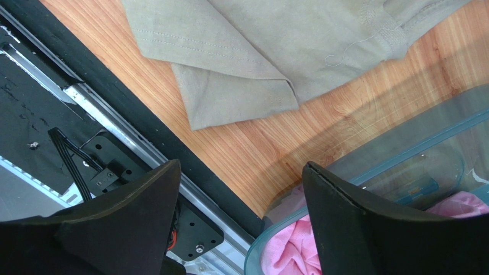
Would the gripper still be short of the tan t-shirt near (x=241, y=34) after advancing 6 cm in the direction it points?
yep
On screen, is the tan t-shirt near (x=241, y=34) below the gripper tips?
nope
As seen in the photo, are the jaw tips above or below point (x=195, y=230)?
above
